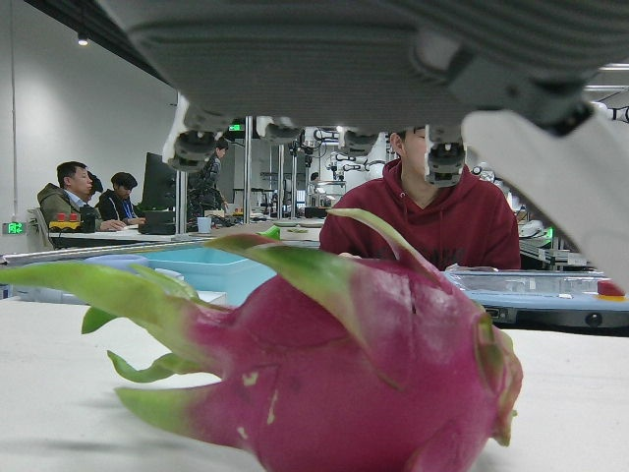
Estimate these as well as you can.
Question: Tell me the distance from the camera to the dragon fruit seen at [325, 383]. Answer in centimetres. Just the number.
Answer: 15.4

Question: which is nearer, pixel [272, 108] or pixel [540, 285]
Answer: pixel [272, 108]

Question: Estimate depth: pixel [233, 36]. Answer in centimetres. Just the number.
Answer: 7.5

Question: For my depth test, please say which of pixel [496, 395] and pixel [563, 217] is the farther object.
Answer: pixel [496, 395]

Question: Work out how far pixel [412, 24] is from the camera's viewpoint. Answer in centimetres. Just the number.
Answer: 6.9

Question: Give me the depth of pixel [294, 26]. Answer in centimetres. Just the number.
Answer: 7.2

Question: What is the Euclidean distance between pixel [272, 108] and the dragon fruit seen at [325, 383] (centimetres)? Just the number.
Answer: 9.8

